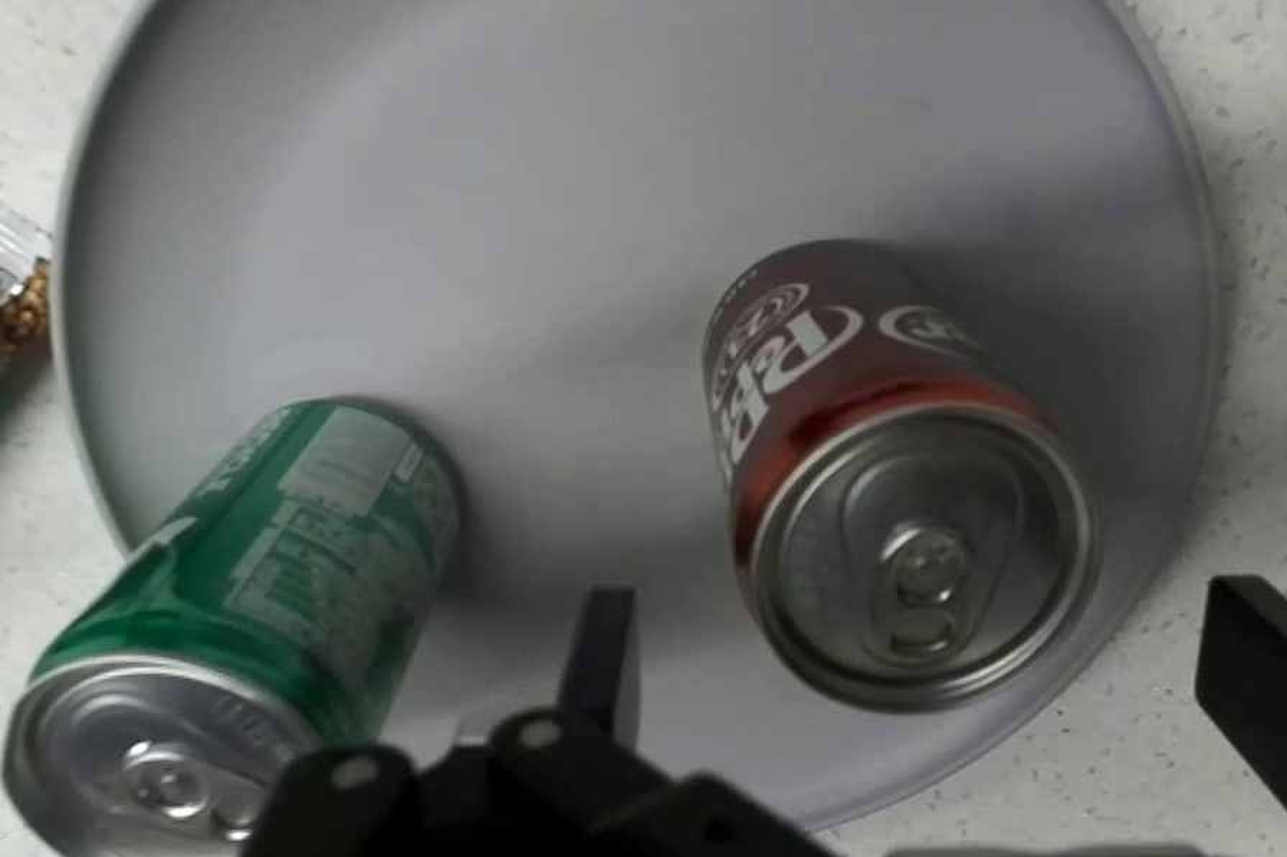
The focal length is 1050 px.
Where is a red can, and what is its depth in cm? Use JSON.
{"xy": [830, 374], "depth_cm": 16.6}
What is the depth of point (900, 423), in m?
0.15
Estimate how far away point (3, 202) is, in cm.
23.4
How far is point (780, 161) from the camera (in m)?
0.23
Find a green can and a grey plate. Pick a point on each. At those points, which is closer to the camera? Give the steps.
Green can: at (284, 561), depth ≈ 18.9 cm
Grey plate: at (514, 170), depth ≈ 23.2 cm
Compare the depths: 18.9 < 23.2
Answer: green can
